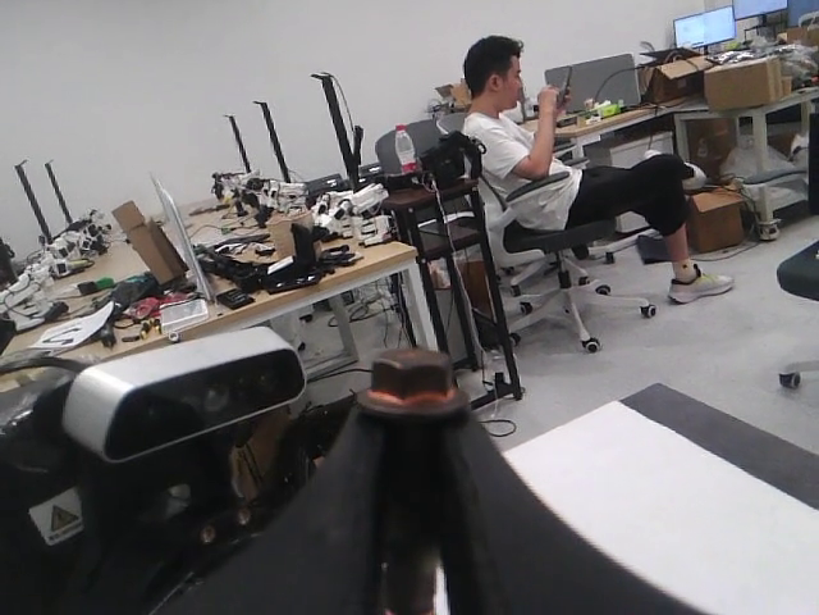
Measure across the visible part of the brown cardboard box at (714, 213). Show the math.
Real size: about 29.2 cm
Edges: (714, 191), (716, 249)
Size in pixels = sqrt((716 - 714)^2 + (249 - 191)^2) = 58 px
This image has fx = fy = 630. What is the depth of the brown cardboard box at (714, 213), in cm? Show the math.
Distance = focal length * real size / size in pixels = 630 * 29.2 / 58 = 317.2 cm
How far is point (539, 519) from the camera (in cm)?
8.0
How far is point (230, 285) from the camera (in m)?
2.003
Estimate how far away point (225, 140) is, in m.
4.252
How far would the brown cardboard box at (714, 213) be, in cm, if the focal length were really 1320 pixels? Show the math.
Distance = focal length * real size / size in pixels = 1320 * 29.2 / 58 = 664.6 cm
